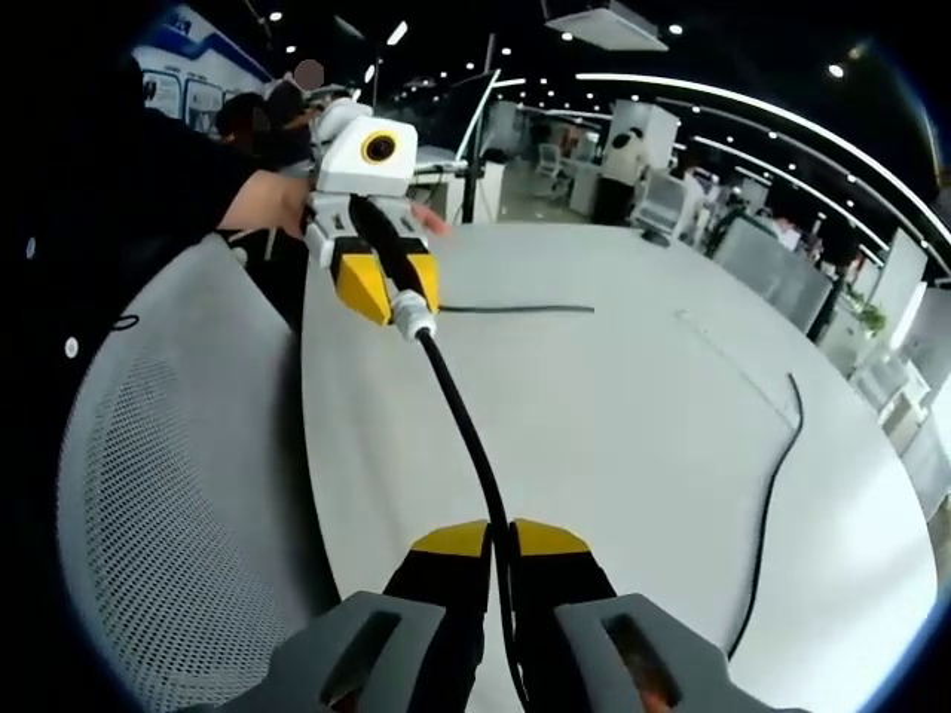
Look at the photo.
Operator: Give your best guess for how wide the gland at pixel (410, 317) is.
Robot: 2.1 centimetres
